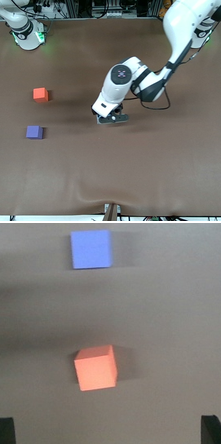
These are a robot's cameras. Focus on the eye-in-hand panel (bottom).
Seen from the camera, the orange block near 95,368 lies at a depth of 57 centimetres.
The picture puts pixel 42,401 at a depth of 66 centimetres.
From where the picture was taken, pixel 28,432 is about 69 centimetres away.
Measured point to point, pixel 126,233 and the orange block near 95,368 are 25 centimetres apart.
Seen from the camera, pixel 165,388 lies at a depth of 63 centimetres.
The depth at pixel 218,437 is 13 centimetres.
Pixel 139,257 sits 56 centimetres from the camera.
